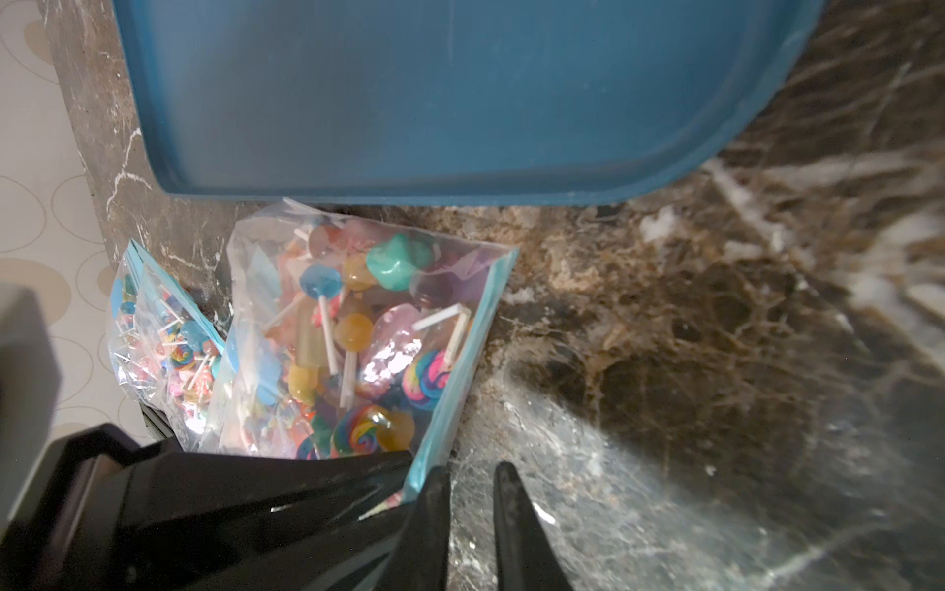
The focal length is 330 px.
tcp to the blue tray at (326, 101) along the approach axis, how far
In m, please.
0.095 m

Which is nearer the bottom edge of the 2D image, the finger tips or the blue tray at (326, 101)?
the finger tips

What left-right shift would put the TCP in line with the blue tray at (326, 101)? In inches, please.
2.4 in left

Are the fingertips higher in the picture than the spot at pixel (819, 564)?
yes

